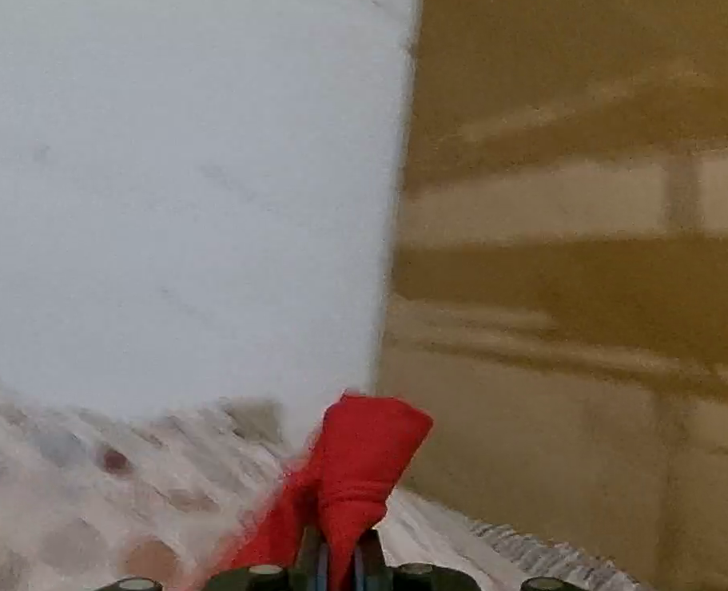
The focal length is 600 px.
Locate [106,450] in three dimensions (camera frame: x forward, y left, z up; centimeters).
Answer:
(57.1, 27.3, -15.7)

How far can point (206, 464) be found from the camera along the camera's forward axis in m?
0.654

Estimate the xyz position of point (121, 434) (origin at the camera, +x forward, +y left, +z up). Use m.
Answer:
(0.629, 0.279, -0.154)

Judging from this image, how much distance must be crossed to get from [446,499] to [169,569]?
1.000 meters

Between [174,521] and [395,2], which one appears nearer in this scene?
[174,521]

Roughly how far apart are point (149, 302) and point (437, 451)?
0.781m

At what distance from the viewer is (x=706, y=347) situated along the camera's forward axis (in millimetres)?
860

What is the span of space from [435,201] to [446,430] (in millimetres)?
596

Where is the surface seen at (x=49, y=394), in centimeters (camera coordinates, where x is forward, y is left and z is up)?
(121.9, 72.6, -20.7)

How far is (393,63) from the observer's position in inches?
68.11

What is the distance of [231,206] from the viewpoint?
1469 mm

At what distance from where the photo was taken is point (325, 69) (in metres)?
1.618

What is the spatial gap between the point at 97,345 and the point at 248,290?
0.406 meters

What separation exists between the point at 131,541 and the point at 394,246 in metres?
1.326

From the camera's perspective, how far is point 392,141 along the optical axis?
1.719m

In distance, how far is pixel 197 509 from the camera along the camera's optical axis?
1.760 feet

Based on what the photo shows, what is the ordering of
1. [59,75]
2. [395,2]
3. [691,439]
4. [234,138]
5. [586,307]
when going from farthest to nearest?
[395,2], [234,138], [59,75], [586,307], [691,439]

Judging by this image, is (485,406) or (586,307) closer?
(586,307)

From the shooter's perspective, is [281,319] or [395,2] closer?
[281,319]

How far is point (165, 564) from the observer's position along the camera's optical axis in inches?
17.08

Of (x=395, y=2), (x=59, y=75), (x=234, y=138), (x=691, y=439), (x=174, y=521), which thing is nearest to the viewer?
(x=174, y=521)

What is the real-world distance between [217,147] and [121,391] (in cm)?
65.3

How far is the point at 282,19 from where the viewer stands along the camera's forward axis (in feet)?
5.092
